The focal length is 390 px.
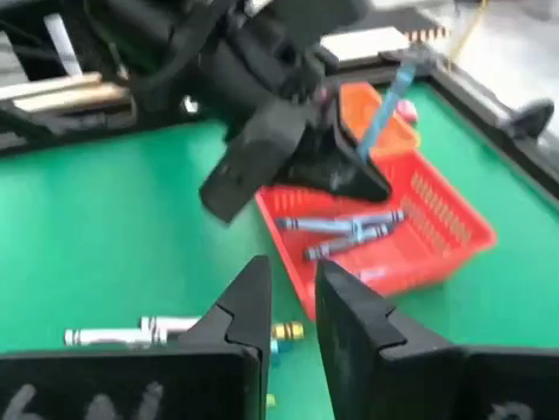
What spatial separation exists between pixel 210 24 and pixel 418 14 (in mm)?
3120

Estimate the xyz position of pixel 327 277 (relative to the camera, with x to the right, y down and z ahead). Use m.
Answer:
(0.011, 0.016, 0.090)

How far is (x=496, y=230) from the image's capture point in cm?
36.4

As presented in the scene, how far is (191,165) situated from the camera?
1.369ft

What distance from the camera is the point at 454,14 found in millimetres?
2864

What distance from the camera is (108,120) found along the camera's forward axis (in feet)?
1.467

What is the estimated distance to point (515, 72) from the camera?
7.604ft

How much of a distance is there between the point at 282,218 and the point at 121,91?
297mm

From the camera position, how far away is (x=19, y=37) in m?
0.663

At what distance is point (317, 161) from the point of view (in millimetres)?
242

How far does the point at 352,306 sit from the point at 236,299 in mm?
23

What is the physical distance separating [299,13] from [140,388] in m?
0.217

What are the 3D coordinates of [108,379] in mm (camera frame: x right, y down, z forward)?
(-16, 16, 34)

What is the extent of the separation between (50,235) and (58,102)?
0.215 m

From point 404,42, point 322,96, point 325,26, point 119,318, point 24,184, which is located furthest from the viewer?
point 404,42

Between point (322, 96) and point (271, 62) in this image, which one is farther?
point (322, 96)

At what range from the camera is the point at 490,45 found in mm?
2557

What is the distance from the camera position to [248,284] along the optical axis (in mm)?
85

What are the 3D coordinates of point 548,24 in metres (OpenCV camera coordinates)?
(1.898, -1.309, 2.772)

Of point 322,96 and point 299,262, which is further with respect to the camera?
point 299,262

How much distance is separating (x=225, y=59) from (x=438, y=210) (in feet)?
0.712

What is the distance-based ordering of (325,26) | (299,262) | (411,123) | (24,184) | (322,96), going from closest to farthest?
1. (325,26)
2. (322,96)
3. (299,262)
4. (24,184)
5. (411,123)

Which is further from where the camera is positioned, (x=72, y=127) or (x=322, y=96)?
(x=72, y=127)
